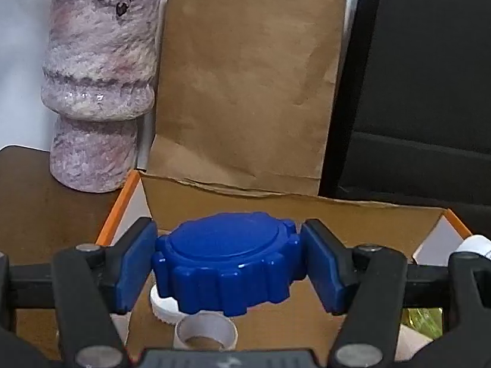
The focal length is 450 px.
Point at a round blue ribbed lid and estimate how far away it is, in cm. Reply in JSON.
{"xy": [224, 262], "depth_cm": 12.5}
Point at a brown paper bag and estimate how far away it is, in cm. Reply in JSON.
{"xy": [251, 50], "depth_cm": 49.7}
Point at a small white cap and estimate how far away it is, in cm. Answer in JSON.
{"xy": [165, 308], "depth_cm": 32.1}
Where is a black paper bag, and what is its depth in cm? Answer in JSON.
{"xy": [456, 53], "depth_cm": 43.4}
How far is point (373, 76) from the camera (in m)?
0.447
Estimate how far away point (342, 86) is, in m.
0.526
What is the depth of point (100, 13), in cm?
42.9
